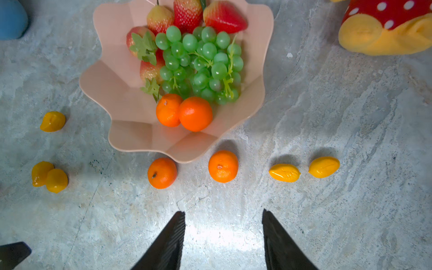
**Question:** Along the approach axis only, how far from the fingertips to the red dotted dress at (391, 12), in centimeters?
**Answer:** 14 cm from the fingertips.

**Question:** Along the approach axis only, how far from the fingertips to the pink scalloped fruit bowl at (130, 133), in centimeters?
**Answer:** 11 cm from the fingertips.

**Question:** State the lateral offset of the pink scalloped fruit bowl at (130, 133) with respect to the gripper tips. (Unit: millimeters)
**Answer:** Maybe 116 mm left.

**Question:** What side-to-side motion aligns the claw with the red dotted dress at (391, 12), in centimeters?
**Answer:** It's 18 cm right.

